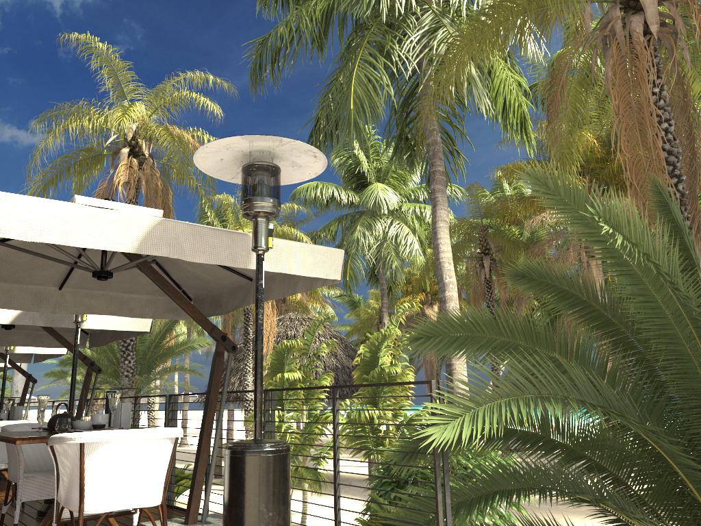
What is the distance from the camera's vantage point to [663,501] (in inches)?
169

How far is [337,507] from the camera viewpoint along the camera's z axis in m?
3.61

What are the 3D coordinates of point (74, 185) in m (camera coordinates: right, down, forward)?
(-9.15, -2.17, 20.10)

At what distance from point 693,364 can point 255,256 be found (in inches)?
120

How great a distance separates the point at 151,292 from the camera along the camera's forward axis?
218 inches

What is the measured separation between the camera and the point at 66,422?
11.8 feet

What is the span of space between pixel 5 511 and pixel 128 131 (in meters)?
14.8

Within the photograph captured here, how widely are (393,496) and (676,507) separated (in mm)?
5245

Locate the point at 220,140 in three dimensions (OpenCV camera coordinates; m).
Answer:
(-0.63, -0.54, 2.94)

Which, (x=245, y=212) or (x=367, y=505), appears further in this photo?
(x=367, y=505)

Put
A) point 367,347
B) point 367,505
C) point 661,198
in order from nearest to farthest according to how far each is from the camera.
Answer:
point 661,198, point 367,505, point 367,347

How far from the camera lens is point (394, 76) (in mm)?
14363

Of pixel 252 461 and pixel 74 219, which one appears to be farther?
pixel 74 219

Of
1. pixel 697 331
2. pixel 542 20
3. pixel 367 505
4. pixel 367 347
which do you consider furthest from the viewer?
pixel 367 347

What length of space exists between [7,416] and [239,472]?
5.06 meters

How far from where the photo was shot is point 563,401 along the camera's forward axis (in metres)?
3.34

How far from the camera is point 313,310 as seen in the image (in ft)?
191

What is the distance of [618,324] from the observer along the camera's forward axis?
4.91m

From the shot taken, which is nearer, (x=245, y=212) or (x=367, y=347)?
(x=245, y=212)

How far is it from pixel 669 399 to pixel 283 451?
10.4 feet

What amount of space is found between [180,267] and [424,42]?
858 cm

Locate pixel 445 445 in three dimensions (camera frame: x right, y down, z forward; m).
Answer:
(0.49, 0.99, 3.11)

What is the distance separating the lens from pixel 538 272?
18.1 ft
